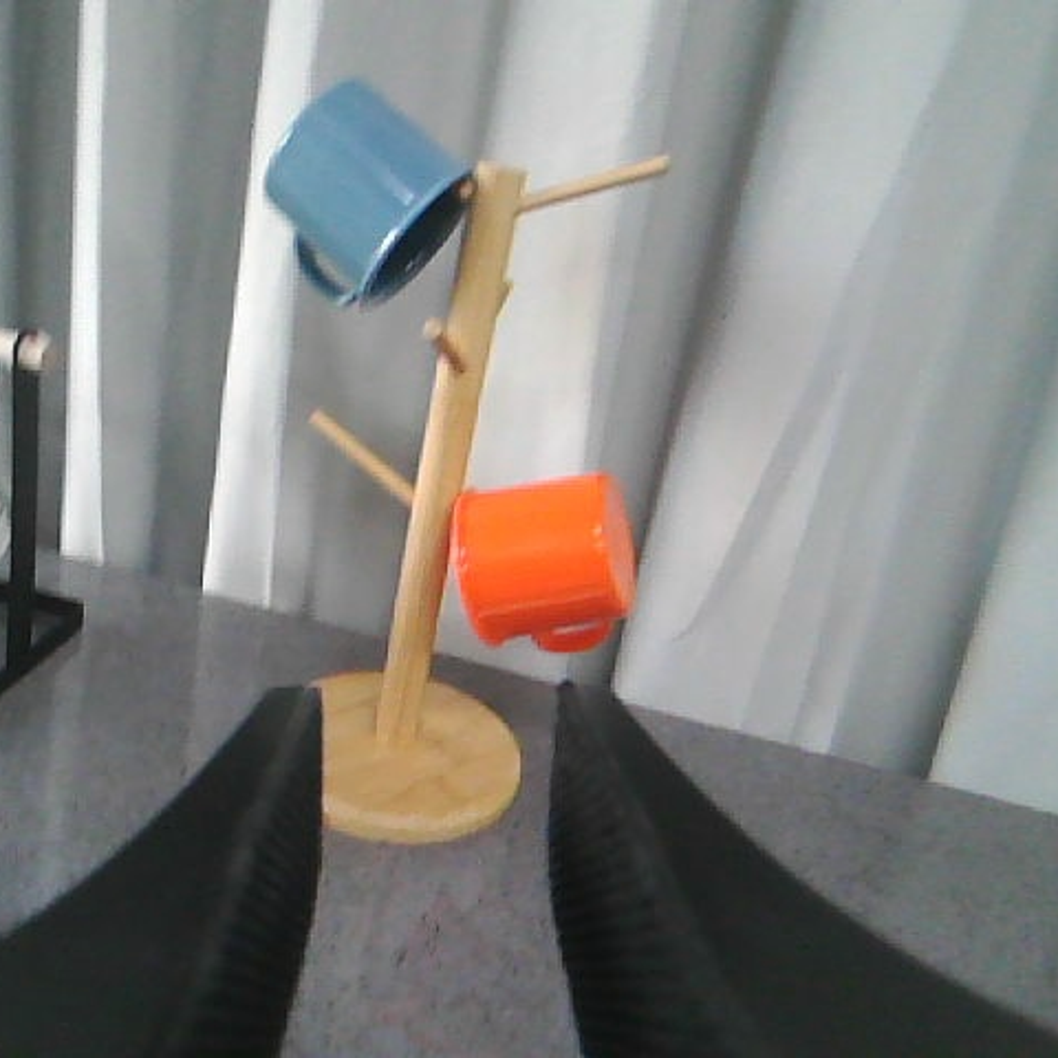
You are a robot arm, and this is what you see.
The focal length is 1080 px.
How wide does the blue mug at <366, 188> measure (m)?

Around 0.080 meters

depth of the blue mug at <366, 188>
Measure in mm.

Around 455 millimeters

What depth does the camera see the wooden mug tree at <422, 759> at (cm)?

Around 54.4 centimeters

